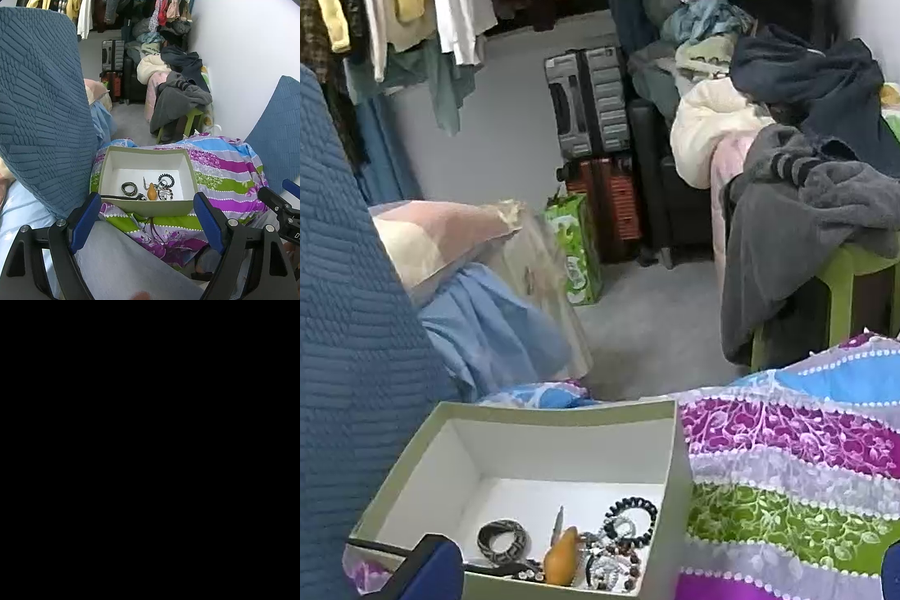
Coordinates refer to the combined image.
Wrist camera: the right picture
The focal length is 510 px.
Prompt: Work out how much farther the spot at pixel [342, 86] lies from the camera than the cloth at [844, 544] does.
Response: Looks like 1071 mm.

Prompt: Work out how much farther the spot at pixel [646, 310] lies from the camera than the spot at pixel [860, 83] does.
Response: Looks like 635 mm.

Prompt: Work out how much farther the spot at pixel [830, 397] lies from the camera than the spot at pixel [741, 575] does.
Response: Looks like 174 mm.

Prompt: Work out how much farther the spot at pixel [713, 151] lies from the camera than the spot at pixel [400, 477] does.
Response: Looks like 889 mm.

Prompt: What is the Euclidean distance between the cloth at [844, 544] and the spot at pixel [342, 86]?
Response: Roughly 1784 mm in a straight line.

